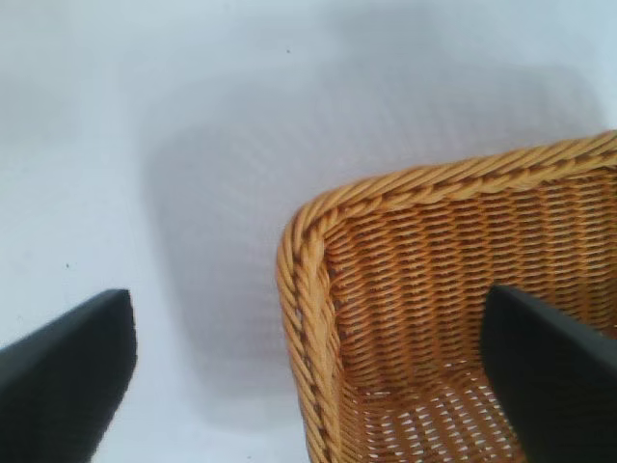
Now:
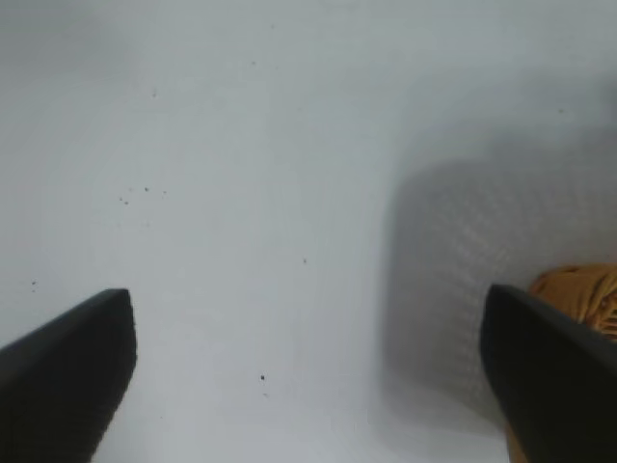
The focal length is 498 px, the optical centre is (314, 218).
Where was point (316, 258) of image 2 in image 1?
[67, 257]
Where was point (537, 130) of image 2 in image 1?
[267, 71]
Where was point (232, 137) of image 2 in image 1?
out of view
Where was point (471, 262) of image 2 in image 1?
[242, 222]
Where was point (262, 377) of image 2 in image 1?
hidden
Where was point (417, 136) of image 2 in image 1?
[138, 103]
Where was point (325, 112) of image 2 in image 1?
[22, 98]
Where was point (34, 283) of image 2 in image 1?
out of view
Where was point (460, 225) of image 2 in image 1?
[217, 187]
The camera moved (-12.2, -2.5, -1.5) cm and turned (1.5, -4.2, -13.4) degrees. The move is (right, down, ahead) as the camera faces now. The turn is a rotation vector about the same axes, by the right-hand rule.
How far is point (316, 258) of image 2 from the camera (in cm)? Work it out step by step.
Same point in image 1: (67, 257)
Lens distortion: small
With the camera's turn undone = (67, 257) rotated by (-1.5, 4.2, 13.4) degrees = (107, 216)
Shift in x = 107 − 316 = -209 px
Pixels from centre = 107 − 314 = -207 px
Depth = (focal length × move right − pixels from centre × move ahead) ÷ shift = (498 × (-12.2) − (-207) × (-1.5)) ÷ (-209) = (-6075.6 − 310.5) ÷ (-209) = -6386.1 ÷ (-209) = 30.6 cm
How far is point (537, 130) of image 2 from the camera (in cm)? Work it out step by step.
Same point in image 1: (267, 71)
Lens distortion: small
With the camera's turn undone = (267, 71) rotated by (-1.5, 4.2, 13.4) degrees = (337, 83)
Shift in x = 337 − 537 = -200 px
Pixels from centre = 337 − 314 = 23 px
Depth = (focal length × move right − pixels from centre × move ahead) ÷ shift = (498 × (-12.2) − 23 × (-1.5)) ÷ (-200) = (-6075.6 − (-34.5)) ÷ (-200) = -6041.1 ÷ (-200) = 30.2 cm
